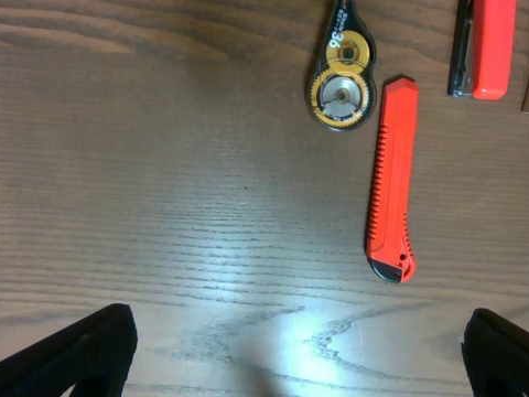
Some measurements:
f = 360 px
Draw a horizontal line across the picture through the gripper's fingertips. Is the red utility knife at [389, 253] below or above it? above
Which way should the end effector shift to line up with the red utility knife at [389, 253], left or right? right
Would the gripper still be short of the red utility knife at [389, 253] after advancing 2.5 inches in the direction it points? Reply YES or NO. YES
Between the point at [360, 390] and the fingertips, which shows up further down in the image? the point at [360, 390]
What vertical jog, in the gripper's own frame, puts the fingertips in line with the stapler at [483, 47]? up: 2.3 inches
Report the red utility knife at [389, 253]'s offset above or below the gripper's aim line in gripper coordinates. down: 3.2 inches
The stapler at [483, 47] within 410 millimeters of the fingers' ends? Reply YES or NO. YES
